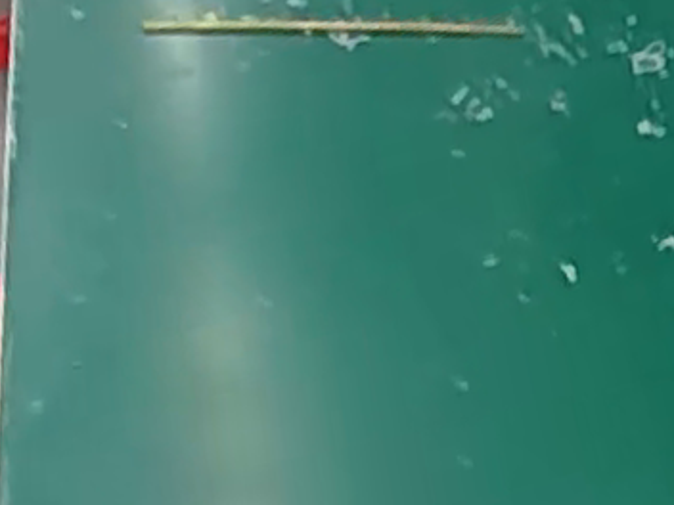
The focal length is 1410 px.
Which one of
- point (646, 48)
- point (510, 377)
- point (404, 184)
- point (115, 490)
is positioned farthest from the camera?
point (646, 48)

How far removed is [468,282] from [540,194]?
5.4cm

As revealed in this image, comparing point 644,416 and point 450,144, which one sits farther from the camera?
point 450,144

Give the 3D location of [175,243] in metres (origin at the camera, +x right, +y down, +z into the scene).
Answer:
(-0.051, -0.003, 0.444)

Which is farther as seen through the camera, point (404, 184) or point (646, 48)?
point (646, 48)

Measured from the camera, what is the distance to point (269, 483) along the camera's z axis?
38.0 centimetres

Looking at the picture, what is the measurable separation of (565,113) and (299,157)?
104mm

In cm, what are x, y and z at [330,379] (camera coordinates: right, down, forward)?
(-0.2, 3.6, 41.0)

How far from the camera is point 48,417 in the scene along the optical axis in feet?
1.30

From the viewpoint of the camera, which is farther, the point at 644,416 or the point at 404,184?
the point at 404,184

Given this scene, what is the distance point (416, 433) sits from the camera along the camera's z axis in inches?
15.61

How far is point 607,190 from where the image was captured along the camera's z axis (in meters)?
0.48

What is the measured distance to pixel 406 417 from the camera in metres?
0.40

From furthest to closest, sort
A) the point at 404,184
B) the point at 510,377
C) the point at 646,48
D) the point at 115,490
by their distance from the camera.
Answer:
the point at 646,48 > the point at 404,184 > the point at 510,377 > the point at 115,490

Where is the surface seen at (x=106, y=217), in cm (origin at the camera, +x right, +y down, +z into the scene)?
(-7.5, -1.1, 45.6)

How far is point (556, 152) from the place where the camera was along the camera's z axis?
0.50 m

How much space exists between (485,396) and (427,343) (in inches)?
1.00

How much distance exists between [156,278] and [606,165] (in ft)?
0.53

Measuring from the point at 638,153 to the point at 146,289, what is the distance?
18.1cm

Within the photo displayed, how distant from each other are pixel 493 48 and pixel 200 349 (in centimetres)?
19.9

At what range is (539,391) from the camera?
0.41 metres

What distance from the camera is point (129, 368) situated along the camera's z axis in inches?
16.14

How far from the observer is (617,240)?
458 millimetres
